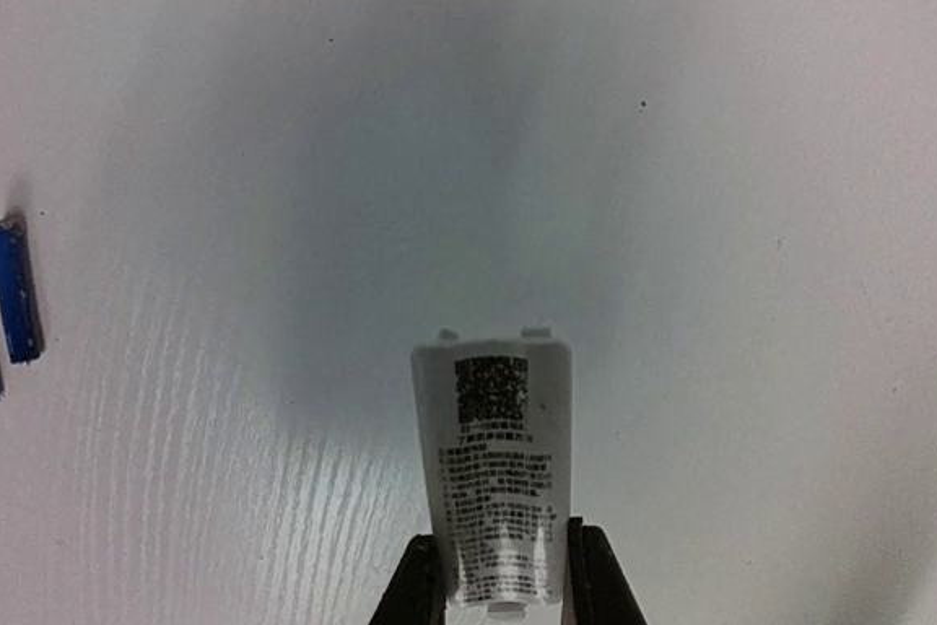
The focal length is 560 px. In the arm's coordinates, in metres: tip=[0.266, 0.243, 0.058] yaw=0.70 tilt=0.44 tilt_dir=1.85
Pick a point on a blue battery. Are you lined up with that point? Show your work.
Blue battery: at (17, 298)
Spot straight below the gripper: (501, 559)
Offset right in the image ≈ -0.134 m
Offset up in the image ≈ 0.046 m
Image right, in the arm's axes = (cos(yaw), sin(yaw)) = (cos(0.70), sin(0.70)) = (0.765, 0.644)
Image up, in the arm's axes = (-sin(yaw), cos(yaw)) = (-0.644, 0.765)
Move = offset right × image right + offset up × image up = -0.134 × (0.765, 0.644) + 0.046 × (-0.644, 0.765) = (-0.132, -0.051) m
Goal = tip + move = (0.266, 0.243) + (-0.132, -0.051) = (0.134, 0.192) m
Length of the move = √((-0.132)² + (-0.051)²) = 0.142 m
Lined up (within 0.02 m)? 0.142 ≥ 0.02, so no
